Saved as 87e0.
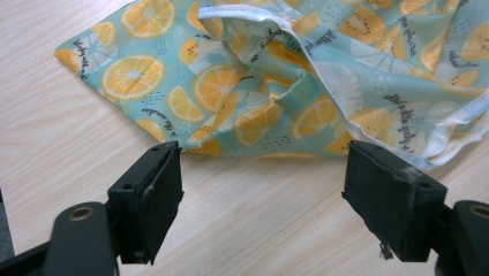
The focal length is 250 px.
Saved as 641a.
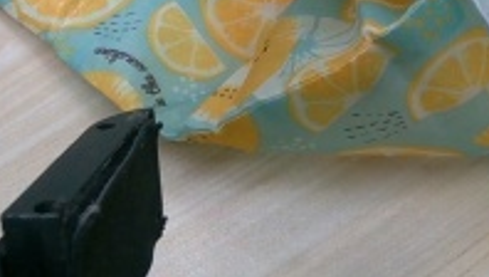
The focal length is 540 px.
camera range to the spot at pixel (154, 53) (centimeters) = 20
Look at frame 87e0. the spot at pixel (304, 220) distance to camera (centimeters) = 16
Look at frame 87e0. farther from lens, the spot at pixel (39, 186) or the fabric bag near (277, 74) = spot at pixel (39, 186)
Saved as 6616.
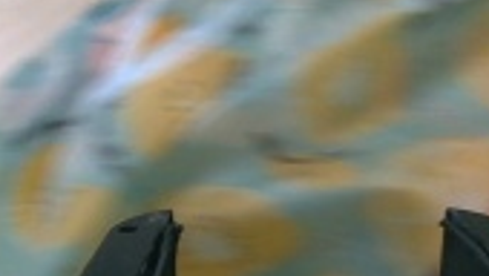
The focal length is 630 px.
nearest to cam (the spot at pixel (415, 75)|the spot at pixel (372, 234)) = spot at pixel (372, 234)
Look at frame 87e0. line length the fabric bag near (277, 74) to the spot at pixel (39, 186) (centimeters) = 19
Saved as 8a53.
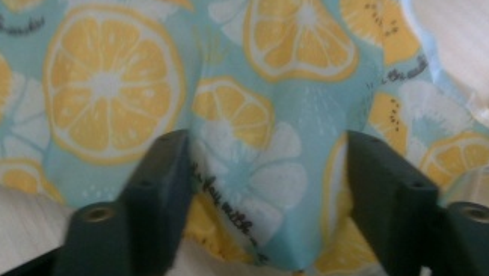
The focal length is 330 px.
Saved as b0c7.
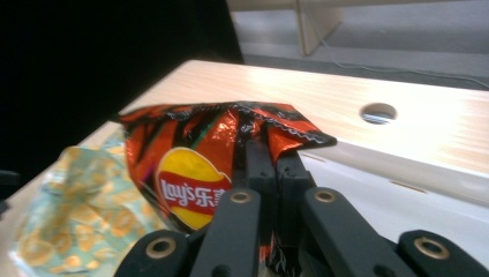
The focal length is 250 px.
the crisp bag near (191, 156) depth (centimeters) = 13
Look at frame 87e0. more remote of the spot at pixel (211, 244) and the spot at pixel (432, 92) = spot at pixel (211, 244)
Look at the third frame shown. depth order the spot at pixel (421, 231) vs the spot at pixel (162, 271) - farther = spot at pixel (421, 231)
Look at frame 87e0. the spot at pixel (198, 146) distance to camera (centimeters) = 16
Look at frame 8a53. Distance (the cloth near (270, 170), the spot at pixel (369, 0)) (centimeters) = 7
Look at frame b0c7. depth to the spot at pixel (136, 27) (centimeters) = 117
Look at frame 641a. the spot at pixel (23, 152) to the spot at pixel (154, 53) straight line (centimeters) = 6
